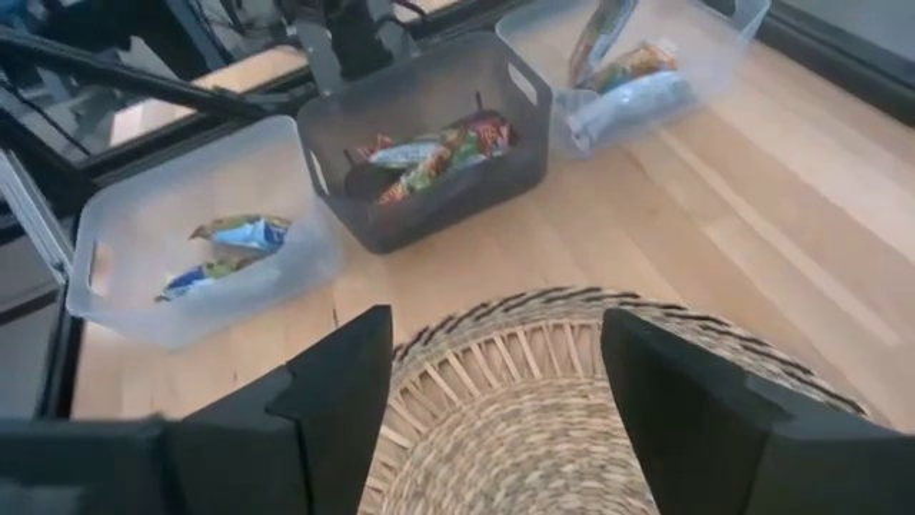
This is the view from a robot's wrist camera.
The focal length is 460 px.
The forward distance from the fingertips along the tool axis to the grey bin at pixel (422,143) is 28.5 centimeters.
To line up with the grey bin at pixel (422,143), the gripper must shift left.
